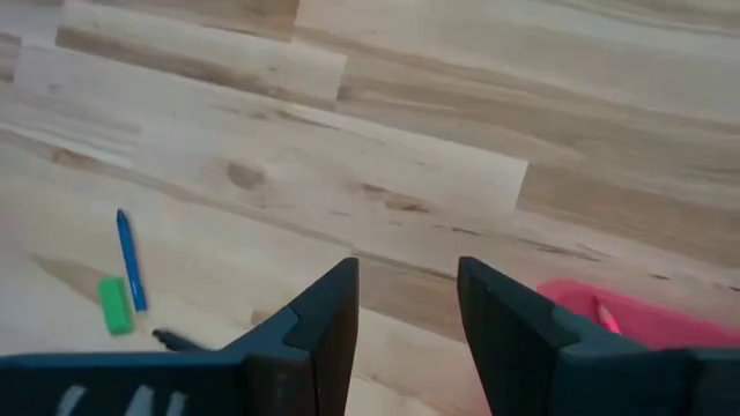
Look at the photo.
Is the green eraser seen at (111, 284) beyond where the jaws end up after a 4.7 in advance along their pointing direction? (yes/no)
Yes
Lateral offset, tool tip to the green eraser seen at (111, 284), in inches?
Left by 9.5 in
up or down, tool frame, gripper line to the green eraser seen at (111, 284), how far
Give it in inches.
Down by 4.7 in
